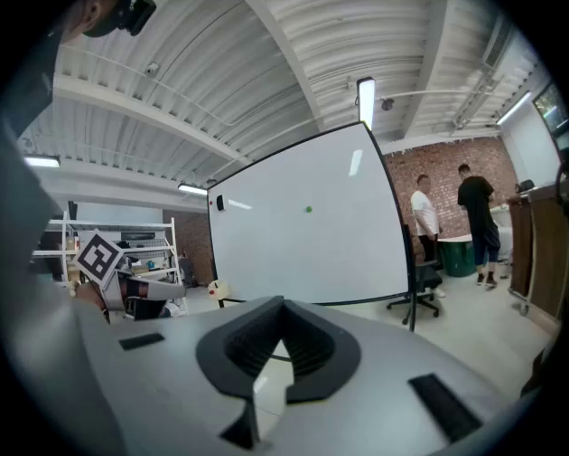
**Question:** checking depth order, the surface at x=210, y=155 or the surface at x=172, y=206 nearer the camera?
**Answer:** the surface at x=210, y=155

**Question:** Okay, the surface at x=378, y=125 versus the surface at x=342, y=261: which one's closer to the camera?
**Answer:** the surface at x=342, y=261

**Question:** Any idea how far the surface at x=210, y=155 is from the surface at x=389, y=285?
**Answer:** approximately 295.8 centimetres

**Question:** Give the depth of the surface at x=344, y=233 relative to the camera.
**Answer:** approximately 62.8 centimetres

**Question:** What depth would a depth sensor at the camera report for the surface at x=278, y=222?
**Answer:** approximately 77.0 centimetres

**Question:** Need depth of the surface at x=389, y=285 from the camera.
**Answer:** approximately 53.2 centimetres

